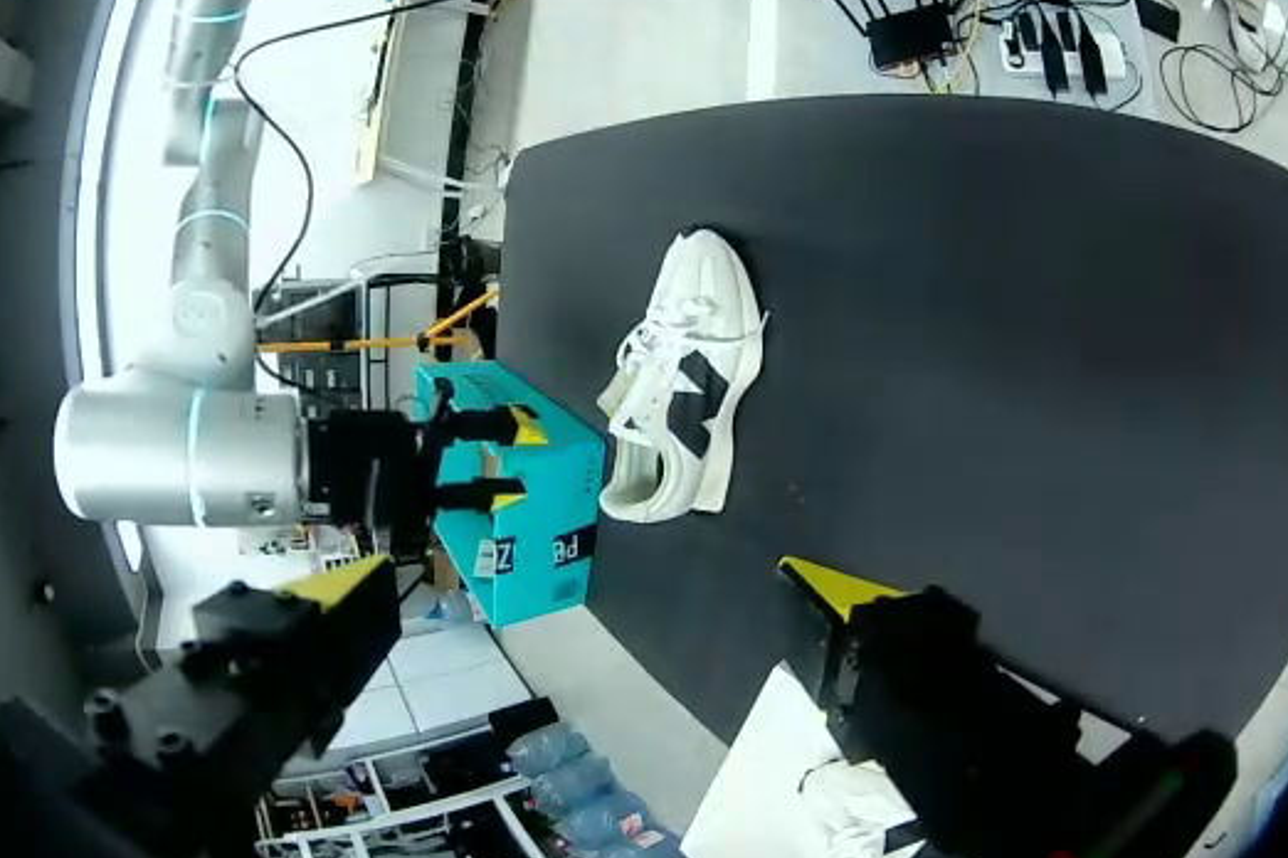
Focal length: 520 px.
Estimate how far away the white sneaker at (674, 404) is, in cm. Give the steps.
Actual span ≈ 27.8 cm
Endpoints: (644, 521), (719, 235)
Span in pixels = √((719 - 644)² + (521 - 235)²) = 296 px
Distance = focal length · actual span / span in pixels = 520 · 27.8 / 296 = 48.8 cm
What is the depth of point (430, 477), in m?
0.360
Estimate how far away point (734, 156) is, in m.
0.465
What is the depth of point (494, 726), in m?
2.498
